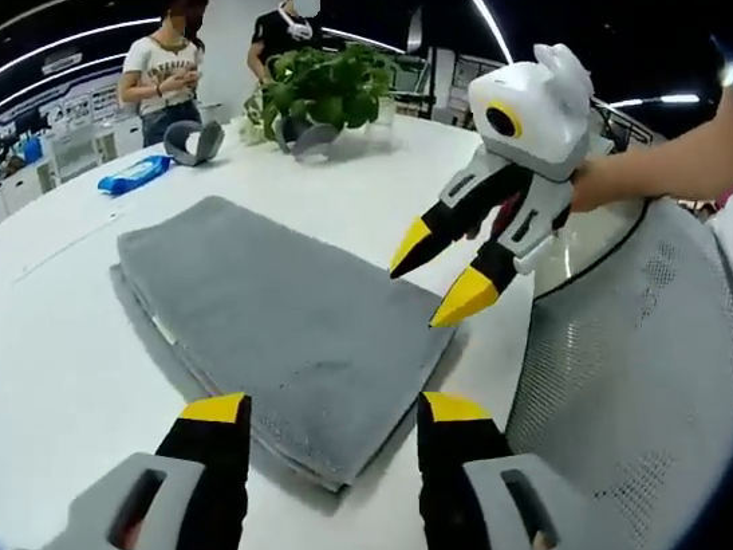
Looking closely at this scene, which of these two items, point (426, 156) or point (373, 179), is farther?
point (426, 156)

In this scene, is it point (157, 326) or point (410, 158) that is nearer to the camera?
point (157, 326)

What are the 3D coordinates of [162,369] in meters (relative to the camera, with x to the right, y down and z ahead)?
(-0.149, 0.072, 0.162)

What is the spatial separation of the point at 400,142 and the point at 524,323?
2.413 feet

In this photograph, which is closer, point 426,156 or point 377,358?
point 377,358

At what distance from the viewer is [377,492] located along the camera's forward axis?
129mm

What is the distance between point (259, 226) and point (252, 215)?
0.096 feet

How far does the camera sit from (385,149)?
717 millimetres

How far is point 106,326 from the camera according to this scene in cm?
17.7

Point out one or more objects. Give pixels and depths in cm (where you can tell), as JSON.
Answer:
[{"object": "blue packet", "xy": [134, 173], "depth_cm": 43.2}, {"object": "potted plant", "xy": [324, 86], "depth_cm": 54.0}, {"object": "grey towel", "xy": [278, 319], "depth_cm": 20.9}, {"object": "white table", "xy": [34, 330]}]

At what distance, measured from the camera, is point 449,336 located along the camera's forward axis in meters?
0.221

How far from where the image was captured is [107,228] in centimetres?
30.3

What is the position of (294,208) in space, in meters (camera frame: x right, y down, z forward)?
(-0.102, -0.094, 0.385)

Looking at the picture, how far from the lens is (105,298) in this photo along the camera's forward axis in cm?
20.2

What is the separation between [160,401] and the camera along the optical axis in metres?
0.143

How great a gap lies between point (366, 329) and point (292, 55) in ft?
2.481

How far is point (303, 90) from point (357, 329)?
590 mm

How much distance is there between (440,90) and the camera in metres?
4.959
